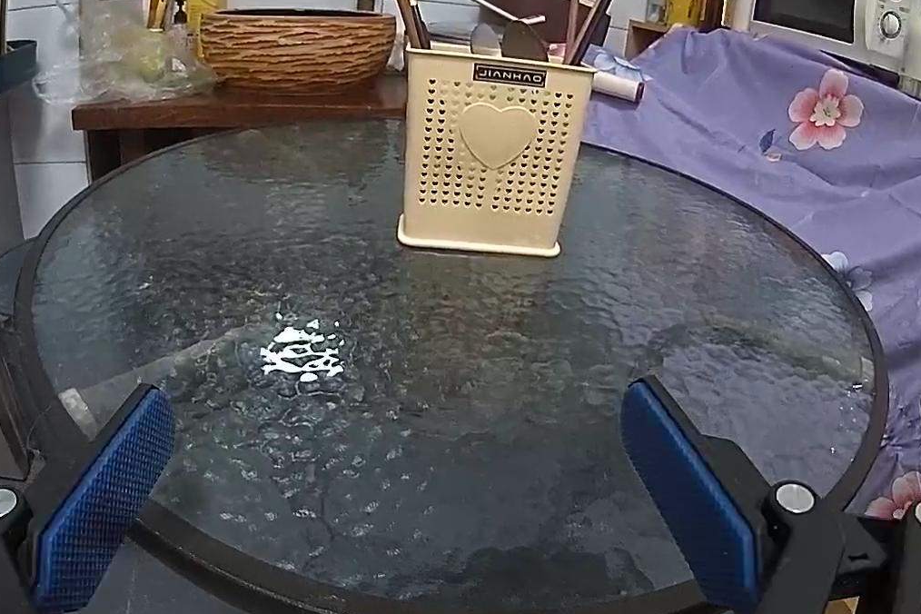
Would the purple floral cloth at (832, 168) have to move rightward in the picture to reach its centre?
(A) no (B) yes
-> A
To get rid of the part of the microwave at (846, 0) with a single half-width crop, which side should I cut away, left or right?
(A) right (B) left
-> A
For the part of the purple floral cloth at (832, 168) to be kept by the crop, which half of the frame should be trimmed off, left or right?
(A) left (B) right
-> A
